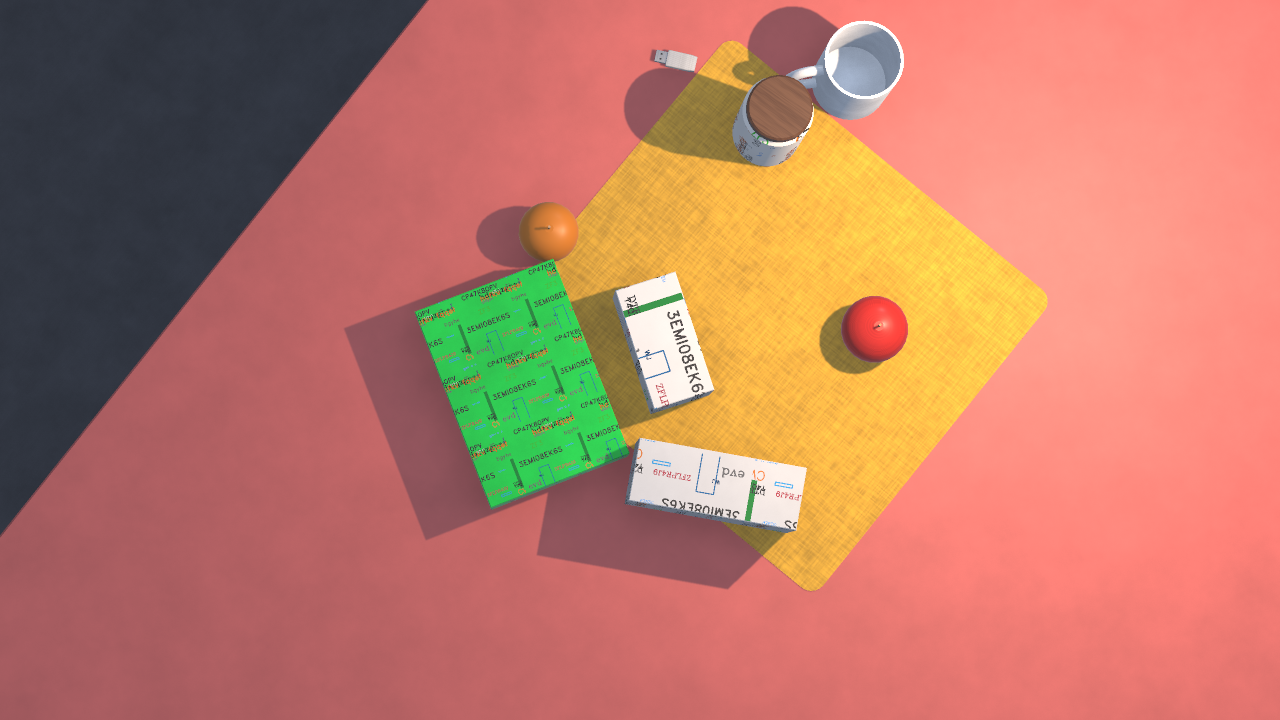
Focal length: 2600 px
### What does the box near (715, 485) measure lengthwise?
17 centimetres.

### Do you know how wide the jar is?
7 centimetres.

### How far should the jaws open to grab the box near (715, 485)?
7 centimetres.

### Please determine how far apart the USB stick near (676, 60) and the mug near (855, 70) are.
18 centimetres.

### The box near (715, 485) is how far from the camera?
253 centimetres.

